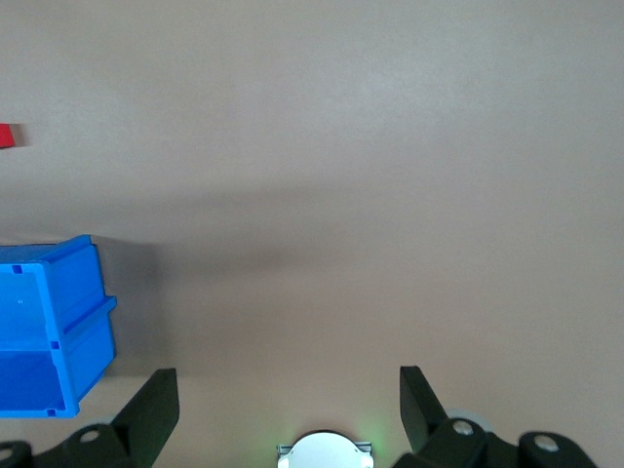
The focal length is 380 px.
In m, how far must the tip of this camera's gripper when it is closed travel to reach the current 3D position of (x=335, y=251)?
0.478

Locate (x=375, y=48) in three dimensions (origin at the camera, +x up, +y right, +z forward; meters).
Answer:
(0.277, 0.091, 0.554)

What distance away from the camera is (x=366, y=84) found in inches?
22.35

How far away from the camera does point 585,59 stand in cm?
54.6

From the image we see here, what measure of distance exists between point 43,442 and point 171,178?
0.630 metres

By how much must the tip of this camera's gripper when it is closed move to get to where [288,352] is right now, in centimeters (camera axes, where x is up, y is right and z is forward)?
(-15.5, -3.7, 52.9)

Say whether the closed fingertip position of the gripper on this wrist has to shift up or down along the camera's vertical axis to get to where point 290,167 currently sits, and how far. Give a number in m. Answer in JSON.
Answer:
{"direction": "up", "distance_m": 0.169}

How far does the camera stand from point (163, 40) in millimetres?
561

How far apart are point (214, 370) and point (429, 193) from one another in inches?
19.89

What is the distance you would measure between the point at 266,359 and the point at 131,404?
605 millimetres

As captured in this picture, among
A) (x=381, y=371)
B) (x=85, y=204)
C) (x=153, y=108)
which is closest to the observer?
(x=153, y=108)

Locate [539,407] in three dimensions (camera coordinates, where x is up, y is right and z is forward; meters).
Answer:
(-0.323, 0.424, 0.703)

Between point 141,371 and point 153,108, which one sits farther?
point 141,371

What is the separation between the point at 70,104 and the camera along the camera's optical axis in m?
0.591

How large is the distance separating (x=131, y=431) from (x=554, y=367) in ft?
2.535

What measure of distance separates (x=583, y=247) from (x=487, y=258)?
0.158 metres

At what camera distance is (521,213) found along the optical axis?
610 millimetres

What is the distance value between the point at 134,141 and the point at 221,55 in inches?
7.74

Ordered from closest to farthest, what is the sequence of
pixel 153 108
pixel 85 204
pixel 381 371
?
pixel 153 108, pixel 85 204, pixel 381 371

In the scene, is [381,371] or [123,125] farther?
[381,371]

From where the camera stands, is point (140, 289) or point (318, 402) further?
point (318, 402)

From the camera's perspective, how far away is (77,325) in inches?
22.68

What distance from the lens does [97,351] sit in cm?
63.5

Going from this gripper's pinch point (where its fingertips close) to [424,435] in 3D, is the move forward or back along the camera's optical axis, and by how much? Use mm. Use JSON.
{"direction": "back", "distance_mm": 47}

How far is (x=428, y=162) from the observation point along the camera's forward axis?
0.595m

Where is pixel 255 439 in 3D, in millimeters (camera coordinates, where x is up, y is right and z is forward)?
(-406, -116, 747)

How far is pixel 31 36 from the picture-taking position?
566mm
